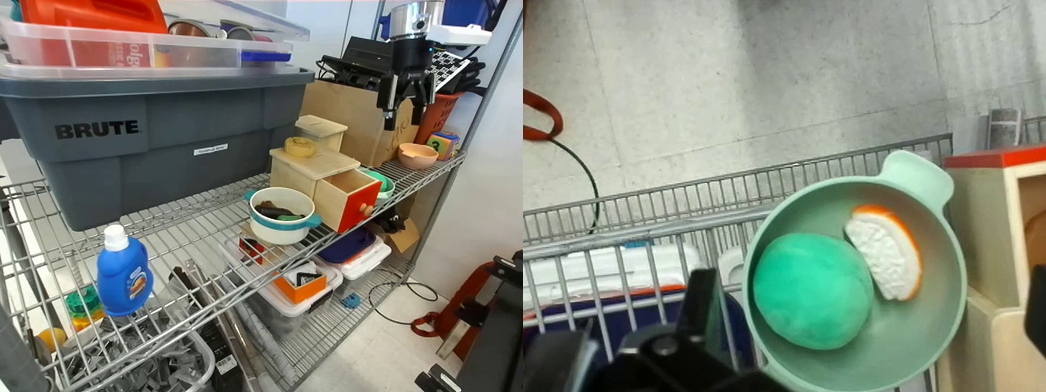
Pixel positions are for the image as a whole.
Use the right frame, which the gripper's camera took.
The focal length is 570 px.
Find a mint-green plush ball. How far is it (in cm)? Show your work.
Position in the image: (814, 291)
Endpoints: (753, 276), (871, 306)
Size in pixels = √((871 − 753)² + (306 − 276)²) = 122 px
Actual size ≈ 6.4 cm
Distance = focal length × actual size / size in pixels = 570 × 6.4 / 122 = 29.9 cm
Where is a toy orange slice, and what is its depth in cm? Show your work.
Position in the image: (887, 251)
Endpoints: (861, 206), (915, 295)
Size in pixels = √((915 − 861)² + (295 − 206)²) = 104 px
Actual size ≈ 5.7 cm
Distance = focal length × actual size / size in pixels = 570 × 5.7 / 104 = 31.2 cm
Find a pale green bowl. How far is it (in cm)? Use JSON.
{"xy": [929, 353], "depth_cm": 30.7}
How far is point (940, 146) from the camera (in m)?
0.909
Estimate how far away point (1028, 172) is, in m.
0.247
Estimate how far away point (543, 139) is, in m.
1.050
